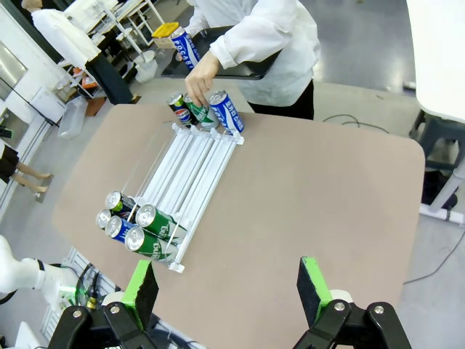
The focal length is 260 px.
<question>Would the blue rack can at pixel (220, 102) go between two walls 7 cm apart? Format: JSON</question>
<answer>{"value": true}</answer>
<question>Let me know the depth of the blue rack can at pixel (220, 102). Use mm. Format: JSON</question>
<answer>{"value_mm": 622}</answer>
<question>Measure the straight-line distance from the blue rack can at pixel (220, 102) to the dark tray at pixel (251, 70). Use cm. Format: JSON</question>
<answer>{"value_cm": 12.1}</answer>
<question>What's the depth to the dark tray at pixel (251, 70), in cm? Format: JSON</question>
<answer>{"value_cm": 63.9}</answer>
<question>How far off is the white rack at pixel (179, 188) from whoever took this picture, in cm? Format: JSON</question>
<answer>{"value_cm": 70.2}</answer>
